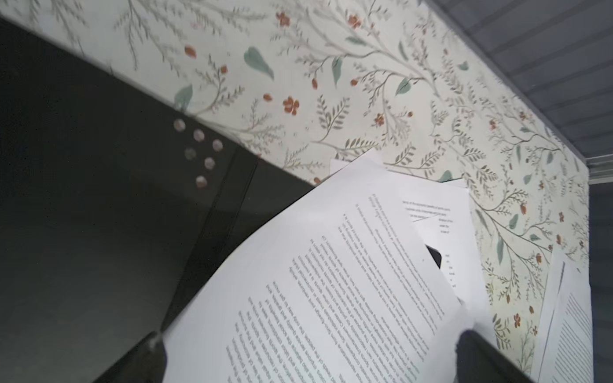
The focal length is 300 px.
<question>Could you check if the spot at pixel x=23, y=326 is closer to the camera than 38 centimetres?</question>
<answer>yes</answer>
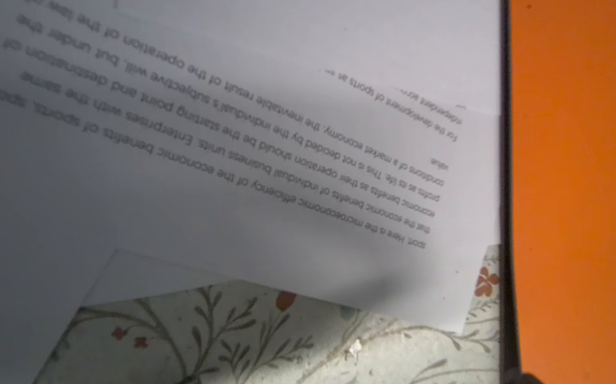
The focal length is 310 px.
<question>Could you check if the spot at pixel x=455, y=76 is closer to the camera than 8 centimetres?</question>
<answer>no</answer>
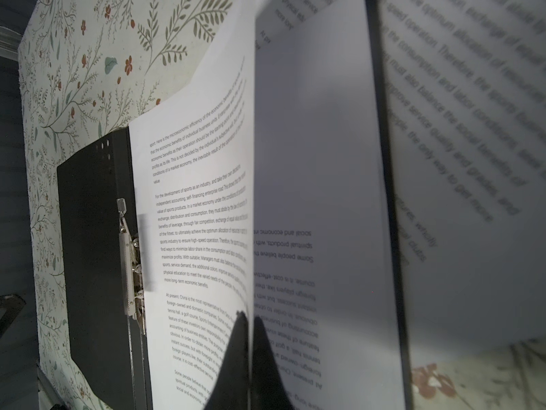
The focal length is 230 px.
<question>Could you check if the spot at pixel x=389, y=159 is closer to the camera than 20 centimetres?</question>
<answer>yes</answer>
